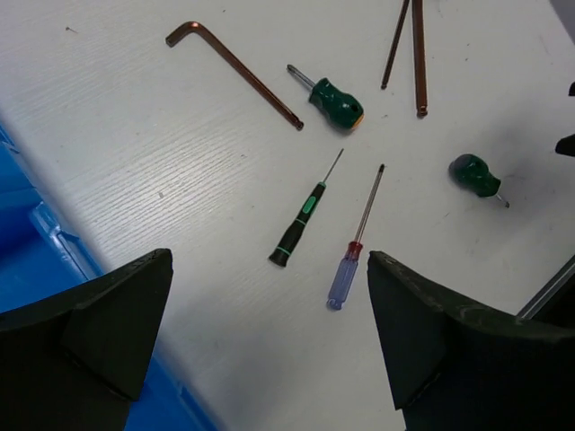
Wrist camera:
Operator: Compute the depth of point (522, 323) in camera coordinates. (Unit: cm)
Robot: Roughly 7.4 cm
Operator: Say the depth of point (301, 343). (Unit: cm)
Robot: Roughly 35.7 cm
Operator: How far off is point (213, 360) from whoever took this picture in cm?
Robot: Roughly 33.2 cm
